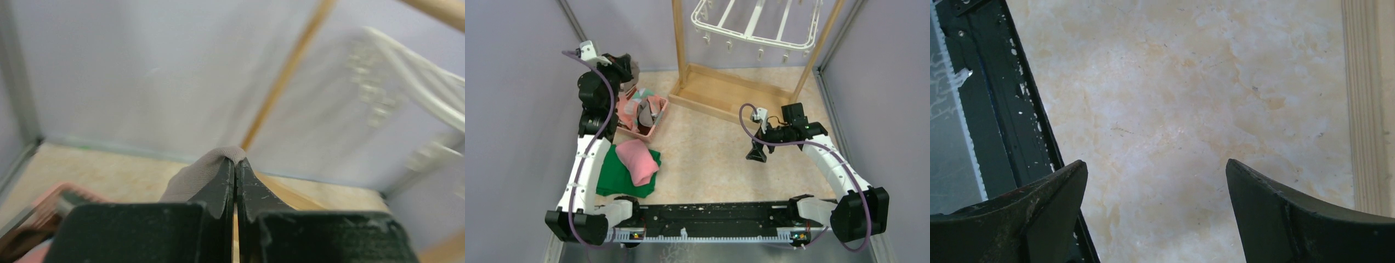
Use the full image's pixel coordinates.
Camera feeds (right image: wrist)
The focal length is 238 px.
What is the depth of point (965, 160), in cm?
35.6
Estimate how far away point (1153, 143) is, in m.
0.30
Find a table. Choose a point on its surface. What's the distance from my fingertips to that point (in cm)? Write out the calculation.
Where the fingertips would meet: at (1156, 165), depth ≈ 14.9 cm
Table: at (1177, 82), depth ≈ 29.5 cm
Forward = object depth - fingertip depth = 29.5 - 14.9 = 14.6 cm
Right of the fingertips ≈ 2.2 cm
Down from the fingertips ≈ -8.4 cm
Distance = √(forward² + right² + down²) = √(14.6² + 2.2² + (-8.4)²) = 17.0 cm
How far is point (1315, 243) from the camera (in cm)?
6.4
